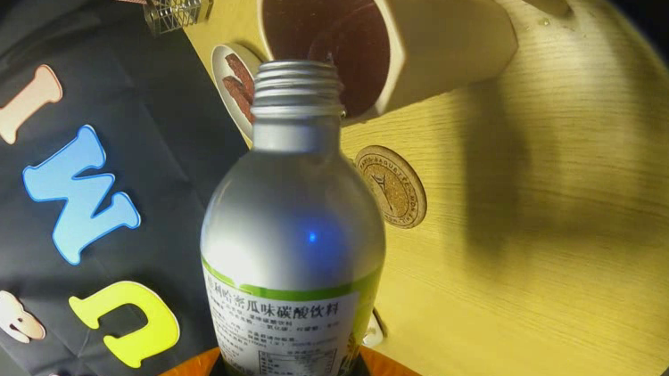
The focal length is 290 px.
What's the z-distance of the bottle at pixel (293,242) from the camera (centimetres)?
7.1 cm

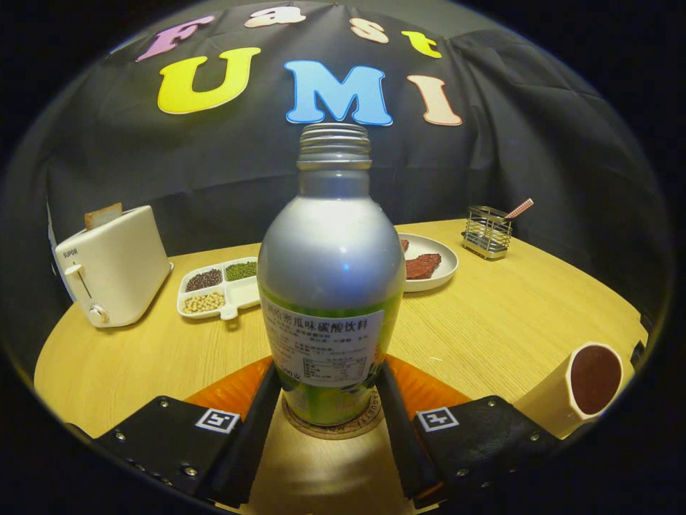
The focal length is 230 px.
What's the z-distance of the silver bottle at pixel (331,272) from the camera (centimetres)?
7.2 cm

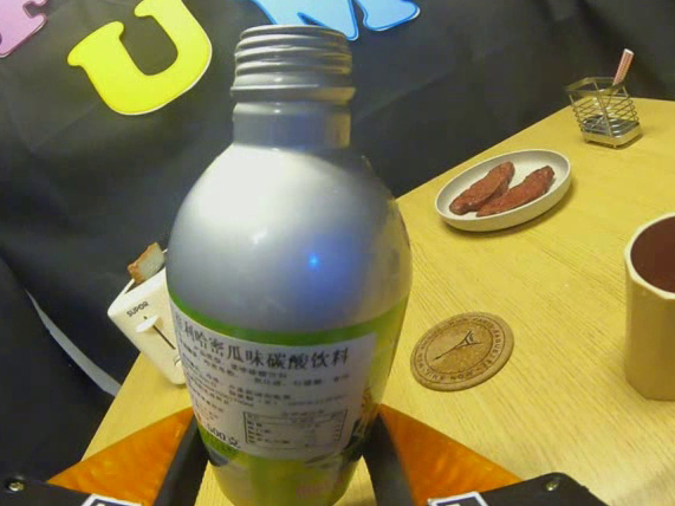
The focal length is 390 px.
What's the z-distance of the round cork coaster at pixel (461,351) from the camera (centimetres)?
30.8 cm

